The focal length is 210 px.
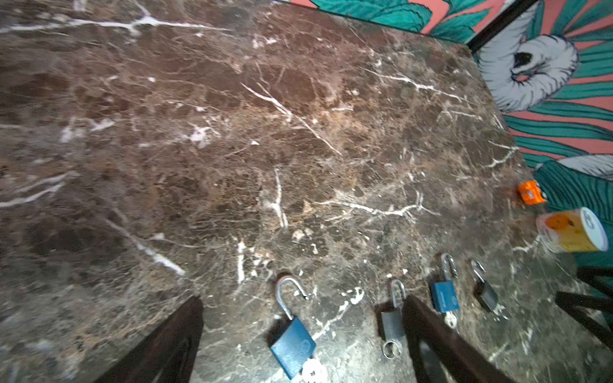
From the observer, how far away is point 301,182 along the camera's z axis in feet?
0.931

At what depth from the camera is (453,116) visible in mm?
464

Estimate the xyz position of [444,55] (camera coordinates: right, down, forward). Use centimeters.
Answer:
(36.1, -30.1, 53.5)

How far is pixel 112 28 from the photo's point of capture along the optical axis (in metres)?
0.257

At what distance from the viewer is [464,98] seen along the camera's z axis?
50.5cm

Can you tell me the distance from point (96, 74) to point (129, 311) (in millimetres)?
234

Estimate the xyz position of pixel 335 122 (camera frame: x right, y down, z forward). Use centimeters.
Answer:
(5.6, -9.1, 33.7)

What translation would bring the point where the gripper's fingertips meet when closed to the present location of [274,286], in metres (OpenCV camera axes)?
(-0.027, 0.052, 0.139)

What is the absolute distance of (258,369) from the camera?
20.5cm

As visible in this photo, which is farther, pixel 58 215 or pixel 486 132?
pixel 486 132

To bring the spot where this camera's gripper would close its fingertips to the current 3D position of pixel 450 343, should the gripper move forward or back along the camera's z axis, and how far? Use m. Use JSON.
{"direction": "back", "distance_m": 0.028}

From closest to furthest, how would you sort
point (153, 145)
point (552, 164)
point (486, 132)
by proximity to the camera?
point (153, 145) < point (486, 132) < point (552, 164)

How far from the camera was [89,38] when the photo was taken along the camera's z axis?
24.4 cm

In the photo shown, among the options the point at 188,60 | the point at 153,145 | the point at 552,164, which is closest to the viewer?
the point at 153,145

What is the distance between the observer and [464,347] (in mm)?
64

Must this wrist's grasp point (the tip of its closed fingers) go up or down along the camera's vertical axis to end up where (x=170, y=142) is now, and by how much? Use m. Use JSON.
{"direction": "up", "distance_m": 0.095}

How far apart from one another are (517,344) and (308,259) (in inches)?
14.35

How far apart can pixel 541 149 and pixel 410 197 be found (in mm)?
498

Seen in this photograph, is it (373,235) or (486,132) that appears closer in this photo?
(373,235)

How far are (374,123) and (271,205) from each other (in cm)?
23.1

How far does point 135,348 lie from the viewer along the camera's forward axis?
66mm

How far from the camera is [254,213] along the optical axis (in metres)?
0.249

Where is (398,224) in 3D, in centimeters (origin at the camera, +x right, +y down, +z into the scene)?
(14.7, 5.6, 32.0)

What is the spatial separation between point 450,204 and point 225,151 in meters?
0.377

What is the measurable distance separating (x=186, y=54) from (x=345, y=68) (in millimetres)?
255

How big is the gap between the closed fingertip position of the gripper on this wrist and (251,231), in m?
0.158

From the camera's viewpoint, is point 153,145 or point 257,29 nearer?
point 153,145
